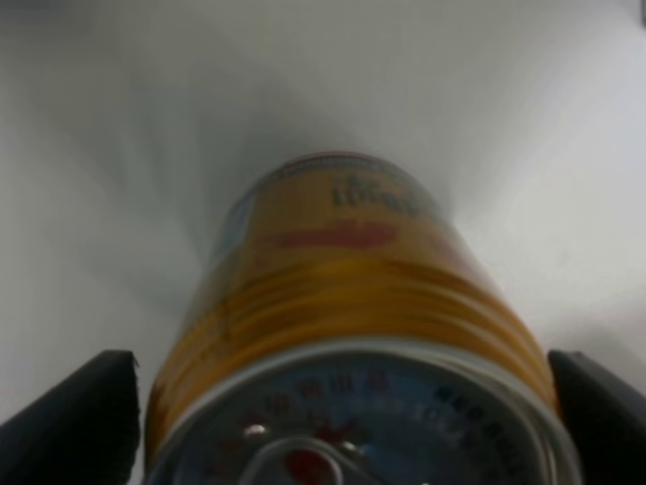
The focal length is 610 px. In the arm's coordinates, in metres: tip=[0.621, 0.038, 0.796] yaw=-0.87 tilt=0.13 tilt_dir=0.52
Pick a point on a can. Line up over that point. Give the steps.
Can: pixel (337, 255)
Going straight down, the gripper lands at: (324, 307)
Gap right in the image ~ -0.002 m
Gap up in the image ~ 0.035 m
Image right, in the arm's axes = (cos(yaw), sin(yaw)) = (cos(-0.87), sin(-0.87)) = (0.645, -0.764)
Image up, in the arm's axes = (-sin(yaw), cos(yaw)) = (0.764, 0.645)
Move = gap right * image right + gap up * image up = -0.002 * (0.645, -0.764) + 0.035 * (0.764, 0.645) = (0.025, 0.024) m
Target = tip + move = (0.621, 0.038) + (0.025, 0.024) = (0.646, 0.062) m
Length of the move = sqrt(0.025**2 + 0.024**2) = 0.035 m
Lined up before moving (within 0.02 m)? 0.035 >= 0.02, so no
